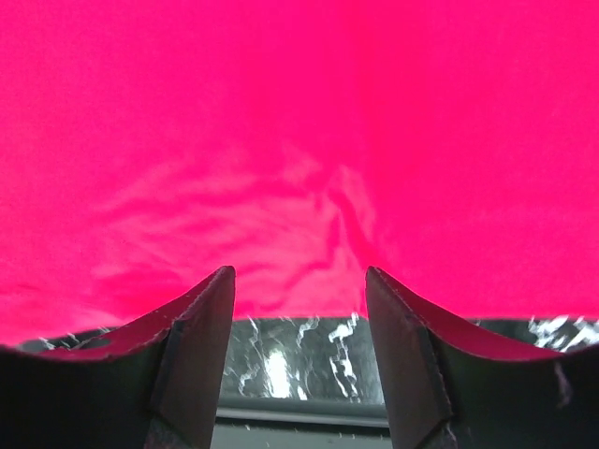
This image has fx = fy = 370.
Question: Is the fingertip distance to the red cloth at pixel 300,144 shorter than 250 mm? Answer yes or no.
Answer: Yes.

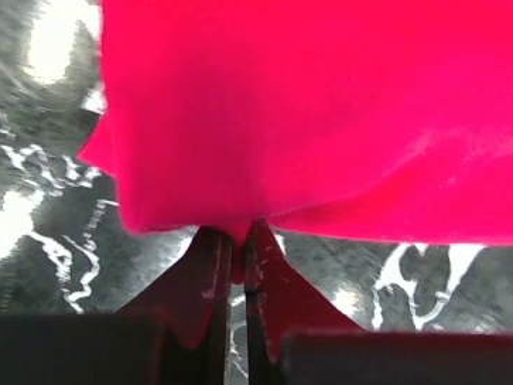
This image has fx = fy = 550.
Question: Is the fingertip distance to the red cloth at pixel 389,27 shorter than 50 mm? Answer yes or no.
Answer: No.

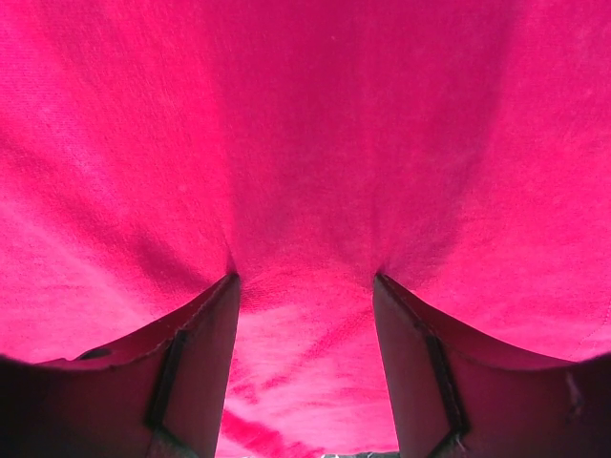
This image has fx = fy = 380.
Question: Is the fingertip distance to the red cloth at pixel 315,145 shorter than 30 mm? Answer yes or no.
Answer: No.

